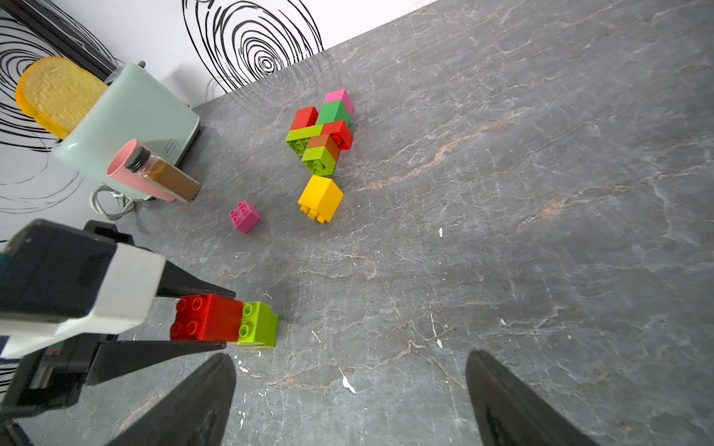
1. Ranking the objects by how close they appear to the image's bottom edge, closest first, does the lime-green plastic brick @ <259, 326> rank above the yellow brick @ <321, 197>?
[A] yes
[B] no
[A]
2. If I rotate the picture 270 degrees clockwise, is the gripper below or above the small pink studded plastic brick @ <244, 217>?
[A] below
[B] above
[B]
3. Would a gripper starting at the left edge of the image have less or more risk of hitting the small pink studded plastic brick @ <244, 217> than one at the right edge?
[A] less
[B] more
[B]
